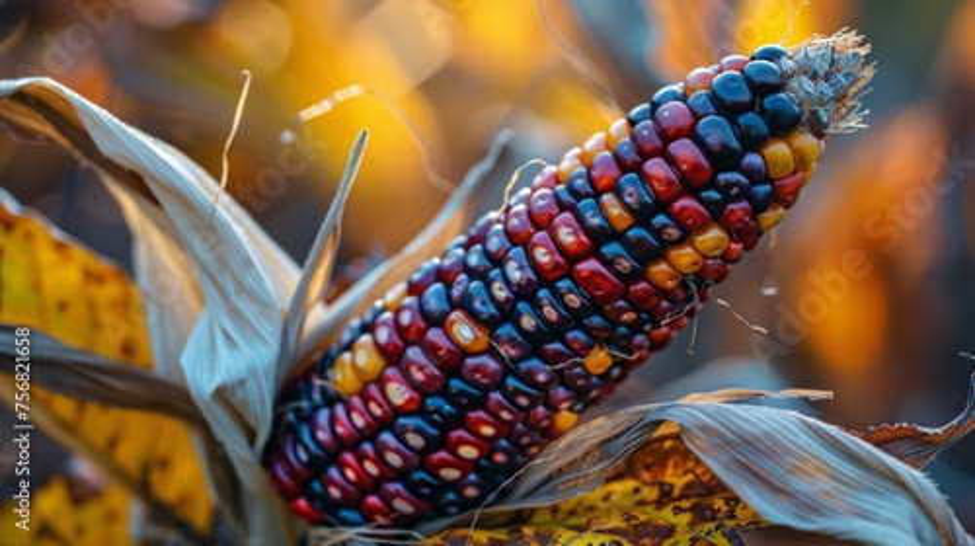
**In three-dimensional space, how far apart are the cob tip seen at 829,80 and the corn cob seen at 556,291 (centimeters)? Reply in plain English.**
Close to 7.7 cm.

**Distance between pixel 424,359 and pixel 488,297 please
(in centimeters) Reply in plain English.**
Best guess: 2.3 cm.

**From where this photo was taken, how far away is pixel 424,359 (centimeters)? Reply in plain English.**
That's 39.1 cm.

**If I'm looking through this camera, how far away is the corn cob (centimeters)? Reply in plain English.**
I'd say 37.5 cm.

**How far off is the cob tip from whoever took this picture (centimeters)? Reply in plain English.**
About 36.1 cm.

**Depth to pixel 88,369, please. (in centimeters) Reply in plain English.**
41.0 cm from the camera.

**Straight-line distance, pixel 88,369 to pixel 184,184 (centimeters)? Reply in plain English.**
The distance is about 5.4 cm.

